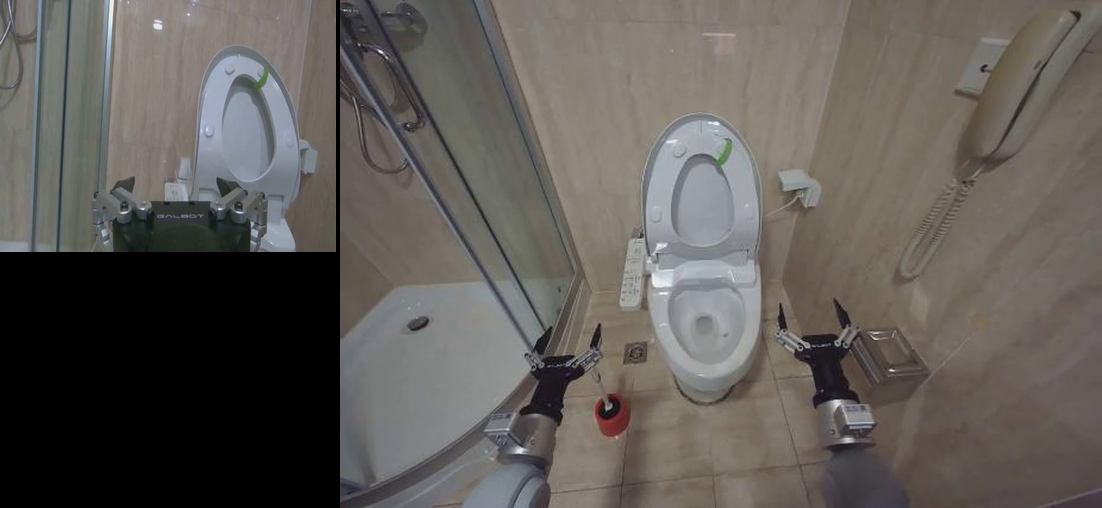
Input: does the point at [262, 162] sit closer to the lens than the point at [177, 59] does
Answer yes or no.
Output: Yes.
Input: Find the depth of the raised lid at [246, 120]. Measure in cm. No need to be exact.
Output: From the viewpoint of this photo, the raised lid at [246, 120] is 68 cm away.
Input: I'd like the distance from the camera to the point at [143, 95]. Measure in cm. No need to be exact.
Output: Relative to the camera, the point at [143, 95] sits at a depth of 89 cm.
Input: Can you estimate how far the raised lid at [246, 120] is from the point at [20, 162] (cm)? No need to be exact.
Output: The point at [20, 162] and the raised lid at [246, 120] sit about 112 cm from each other.
